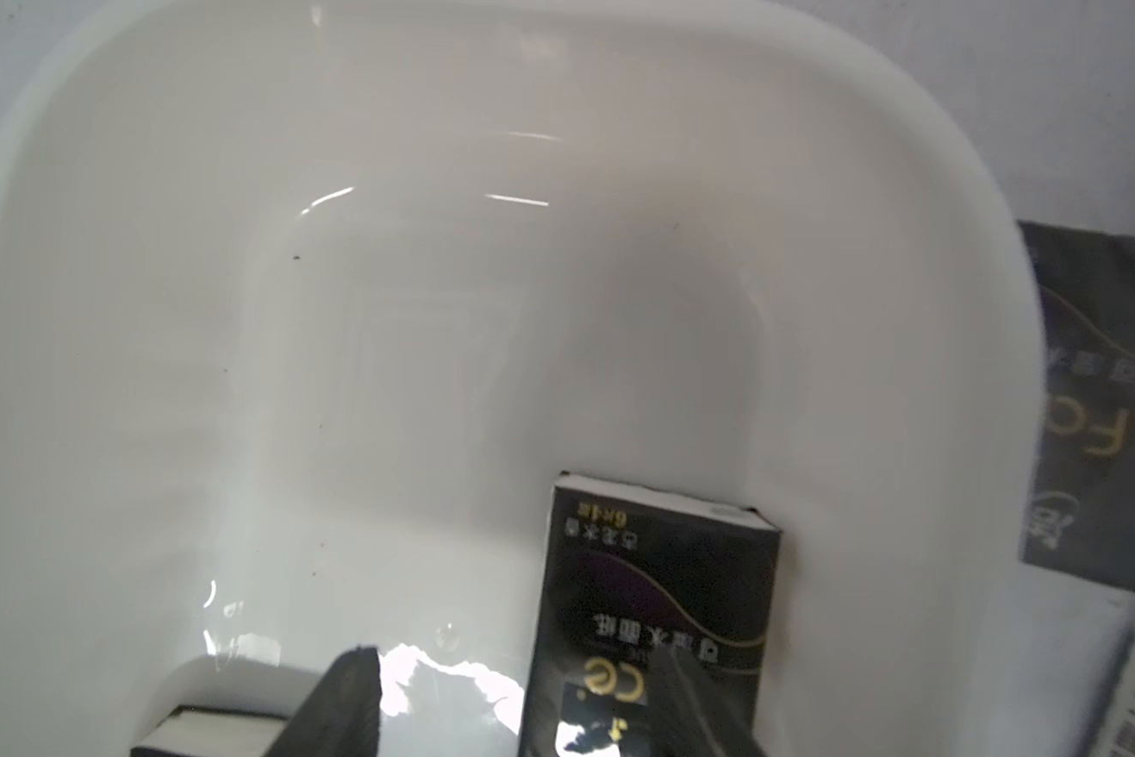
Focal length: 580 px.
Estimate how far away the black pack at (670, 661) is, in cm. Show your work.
Physical size ≈ 4.6 cm
Opposite edges: (535, 641), (760, 675)
Size in pixels = √((760 - 535)² + (675 - 641)²) = 228 px
Depth = focal length · physical size / size in pixels = 580 · 4.6 / 228 = 11.7 cm
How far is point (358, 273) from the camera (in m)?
0.152
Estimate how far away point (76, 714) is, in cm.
12.8
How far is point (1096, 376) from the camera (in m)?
0.108
